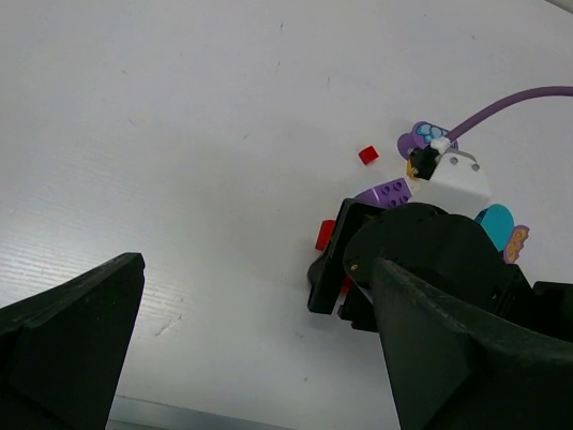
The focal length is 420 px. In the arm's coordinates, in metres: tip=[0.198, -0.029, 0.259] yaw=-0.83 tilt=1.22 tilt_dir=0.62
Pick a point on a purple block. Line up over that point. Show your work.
Purple block: at (390, 194)
Spot straight below the gripper: (179, 320)
Error right in the image ≈ 0.201 m
Error up in the image ≈ 0.131 m
Image right, in the arm's axes = (cos(yaw), sin(yaw)) = (cos(-0.83), sin(-0.83)) = (0.675, -0.738)
Image up, in the arm's axes = (-sin(yaw), cos(yaw)) = (0.738, 0.675)
Move = error right * image right + error up * image up = 0.201 * (0.675, -0.738) + 0.131 * (0.738, 0.675) = (0.232, -0.060) m
Goal = tip + move = (0.198, -0.029) + (0.232, -0.060) = (0.430, -0.089) m
Length of the move = sqrt(0.232^2 + (-0.060)^2) = 0.240 m
Lined up to begin with (within 0.02 m)? 0.240 >= 0.02, so no
